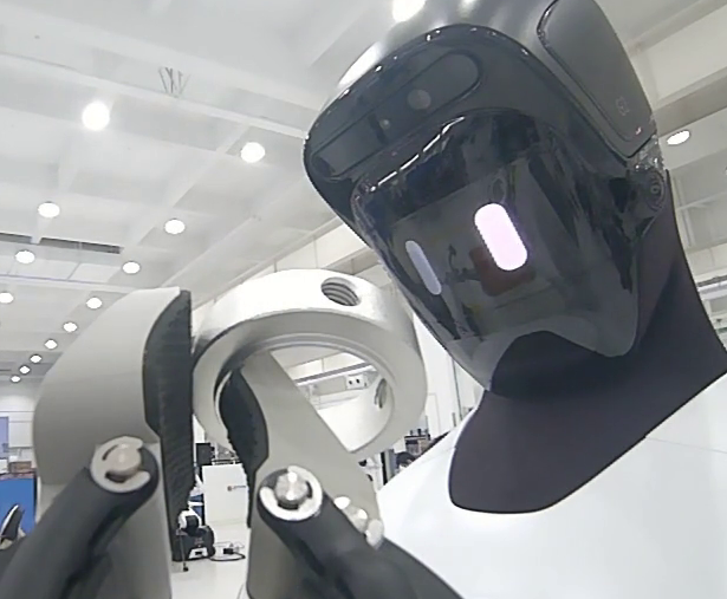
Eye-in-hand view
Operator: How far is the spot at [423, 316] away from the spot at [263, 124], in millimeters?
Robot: ~5294 mm
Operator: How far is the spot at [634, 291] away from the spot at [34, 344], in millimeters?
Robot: ~7700 mm
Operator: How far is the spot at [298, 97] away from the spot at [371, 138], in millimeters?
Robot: ~5157 mm
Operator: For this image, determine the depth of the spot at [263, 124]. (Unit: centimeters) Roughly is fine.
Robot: ~533 cm
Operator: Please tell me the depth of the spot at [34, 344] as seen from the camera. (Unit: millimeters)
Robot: ~6649 mm
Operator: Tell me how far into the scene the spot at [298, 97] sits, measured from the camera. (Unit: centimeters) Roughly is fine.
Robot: ~517 cm
